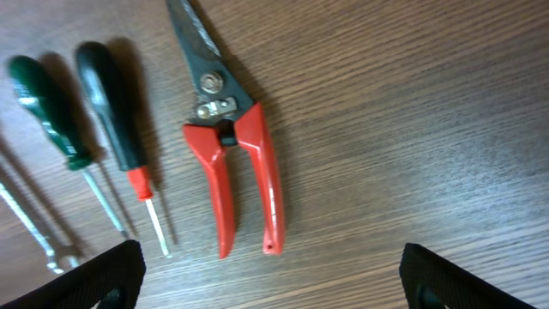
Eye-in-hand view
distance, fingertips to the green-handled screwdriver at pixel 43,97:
17 centimetres
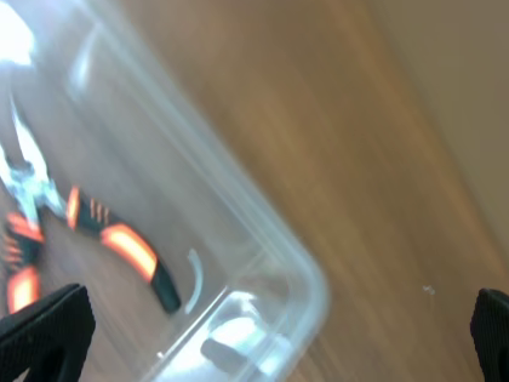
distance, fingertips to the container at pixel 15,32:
26 centimetres
